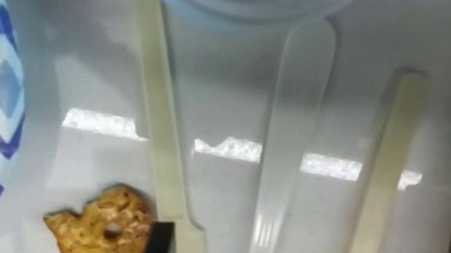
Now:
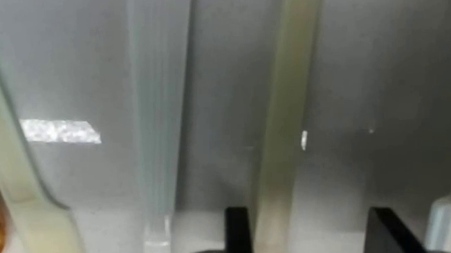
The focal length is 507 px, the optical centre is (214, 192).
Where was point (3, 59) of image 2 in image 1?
[185, 108]
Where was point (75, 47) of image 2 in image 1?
[243, 107]
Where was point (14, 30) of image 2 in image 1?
[200, 88]
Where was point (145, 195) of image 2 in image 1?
[267, 229]
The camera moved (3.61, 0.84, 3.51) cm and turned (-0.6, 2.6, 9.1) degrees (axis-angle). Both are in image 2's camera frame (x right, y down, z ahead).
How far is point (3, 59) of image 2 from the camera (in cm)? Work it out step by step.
Same point in image 1: (185, 108)
Lens distortion: small
Corrected for the turn = (185, 108) rotated by (0.6, -2.6, -9.1) degrees = (148, 110)
Disparity in x = 148 - 3 = 145 px
Pixels from centre = 148 - 214 = -66 px
Depth = (focal length · move right - pixels from centre · move ahead) / disparity = (507 · 3.61 - (-66) · 3.51) / 145 = (1830.27 - (-231.66)) / 145 = 2061.93 / 145 = 14.2 cm
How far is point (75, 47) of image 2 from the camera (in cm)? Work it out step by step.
Same point in image 1: (243, 107)
Lens distortion: small
Corrected for the turn = (243, 107) rotated by (0.6, -2.6, -9.1) degrees = (206, 100)
Disparity in x = 206 - 75 = 131 px
Pixels from centre = 206 - 214 = -8 px
Depth = (focal length · move right - pixels from centre · move ahead) / disparity = (507 · 3.61 - (-8) · 3.51) / 131 = (1830.27 - (-28.08)) / 131 = 1858.35 / 131 = 14.2 cm
